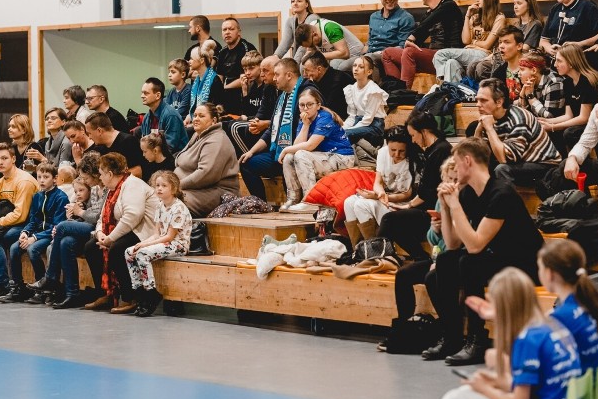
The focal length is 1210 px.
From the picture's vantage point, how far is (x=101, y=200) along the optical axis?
34.9 feet

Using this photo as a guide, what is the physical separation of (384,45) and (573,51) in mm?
3031

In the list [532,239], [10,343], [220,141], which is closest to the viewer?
[532,239]

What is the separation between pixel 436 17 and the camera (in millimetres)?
11689

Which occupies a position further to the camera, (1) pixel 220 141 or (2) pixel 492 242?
(1) pixel 220 141

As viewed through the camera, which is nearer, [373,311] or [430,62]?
[373,311]

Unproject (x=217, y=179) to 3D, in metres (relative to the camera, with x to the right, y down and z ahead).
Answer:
(-0.72, -0.18, 10.66)

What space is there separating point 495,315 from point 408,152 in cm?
481

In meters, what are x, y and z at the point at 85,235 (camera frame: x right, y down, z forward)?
(-1.85, 0.31, 10.46)

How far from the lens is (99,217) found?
10.4 metres

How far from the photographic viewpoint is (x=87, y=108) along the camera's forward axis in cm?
1283

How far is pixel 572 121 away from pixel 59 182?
4.76 m

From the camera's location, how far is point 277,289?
30.6ft

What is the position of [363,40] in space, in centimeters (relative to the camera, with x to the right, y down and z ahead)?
(70, -173, 1323)

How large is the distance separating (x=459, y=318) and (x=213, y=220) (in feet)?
10.0

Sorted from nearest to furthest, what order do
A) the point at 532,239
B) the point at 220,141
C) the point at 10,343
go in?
the point at 532,239 < the point at 10,343 < the point at 220,141

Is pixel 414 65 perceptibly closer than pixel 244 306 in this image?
No

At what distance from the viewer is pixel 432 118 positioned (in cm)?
894

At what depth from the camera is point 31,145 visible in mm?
12494

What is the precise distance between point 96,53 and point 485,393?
45.0ft

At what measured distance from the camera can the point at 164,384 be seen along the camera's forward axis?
7424 mm

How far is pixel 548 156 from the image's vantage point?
913 centimetres

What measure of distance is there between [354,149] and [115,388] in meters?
4.27
